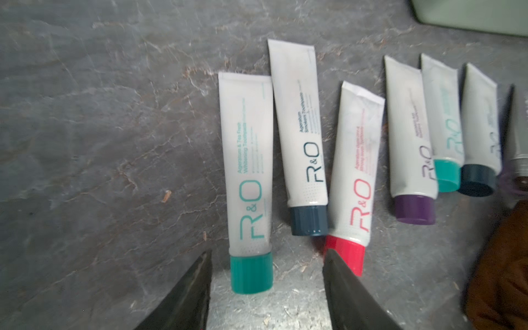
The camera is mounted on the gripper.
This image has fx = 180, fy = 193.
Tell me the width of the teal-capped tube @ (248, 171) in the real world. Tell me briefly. Just about 33 mm.
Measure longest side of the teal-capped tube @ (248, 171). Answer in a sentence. I'd say 159 mm.
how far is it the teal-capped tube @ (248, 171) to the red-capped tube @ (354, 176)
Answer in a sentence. It's about 84 mm.
